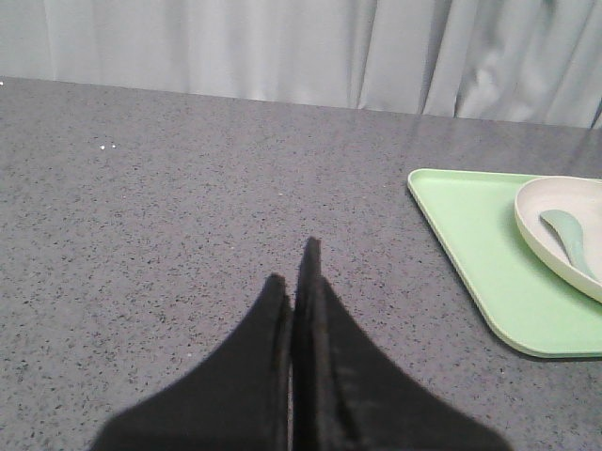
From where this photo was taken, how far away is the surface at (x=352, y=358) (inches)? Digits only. 3.1
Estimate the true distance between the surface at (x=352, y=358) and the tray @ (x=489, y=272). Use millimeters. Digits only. 382
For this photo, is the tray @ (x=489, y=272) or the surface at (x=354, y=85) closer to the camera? tray @ (x=489, y=272)
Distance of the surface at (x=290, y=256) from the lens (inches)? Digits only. 16.0
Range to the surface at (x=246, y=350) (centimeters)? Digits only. 8.2
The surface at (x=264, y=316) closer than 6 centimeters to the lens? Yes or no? no
